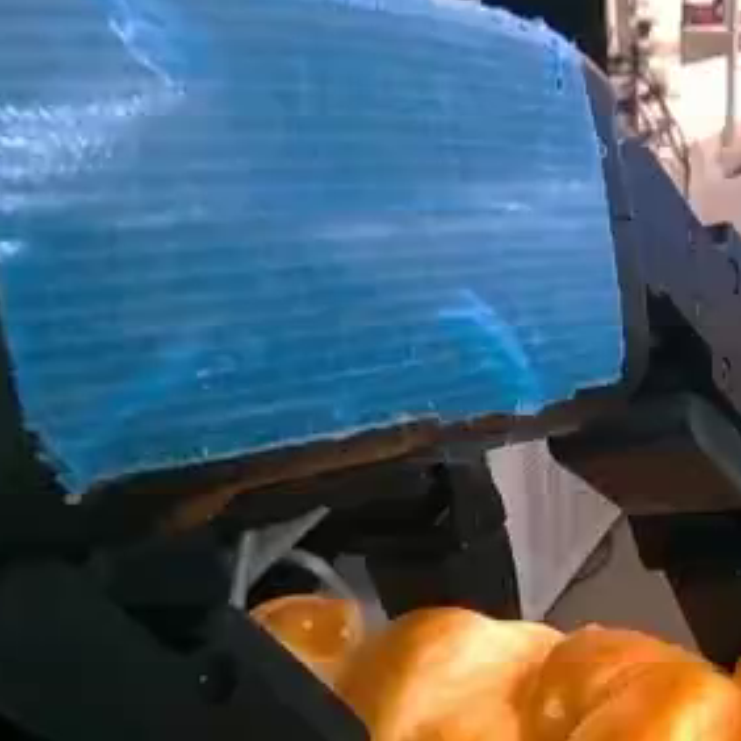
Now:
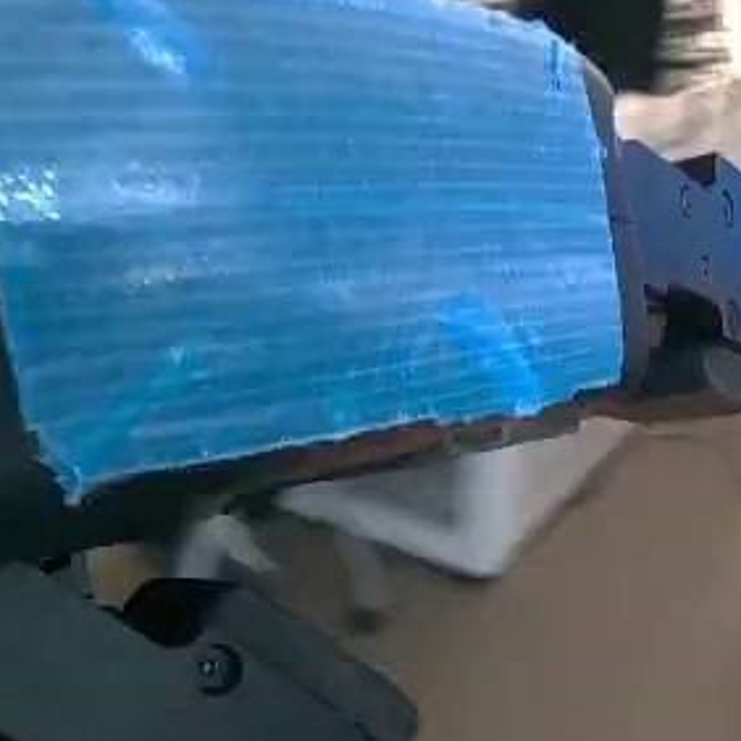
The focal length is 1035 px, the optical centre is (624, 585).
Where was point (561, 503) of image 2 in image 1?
[572, 574]
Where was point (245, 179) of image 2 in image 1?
on the gripper
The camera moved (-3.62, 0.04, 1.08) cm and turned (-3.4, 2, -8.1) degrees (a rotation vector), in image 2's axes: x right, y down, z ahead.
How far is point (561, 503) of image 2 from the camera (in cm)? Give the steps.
Match in image 1: (572, 574)
Lens distortion: small
Corrected for the turn = (572, 574) rotated by (3.4, -2, 8.1) degrees = (542, 503)
Disparity in x = 542 - 561 = -19 px
Pixels from centre = 542 - 624 = -82 px
Depth = (focal length * move right - pixels from centre * move ahead) / disparity = (1035 * (-3.62) - (-82) * 1.08) / (-19) = (-3746.7 - (-88.56)) / (-19) = -3658.14 / (-19) = 192.5 cm
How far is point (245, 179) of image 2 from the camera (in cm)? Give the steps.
Match in image 1: it moves with the camera, so can't triangulate
Depth by eye ≈ 6.0 cm
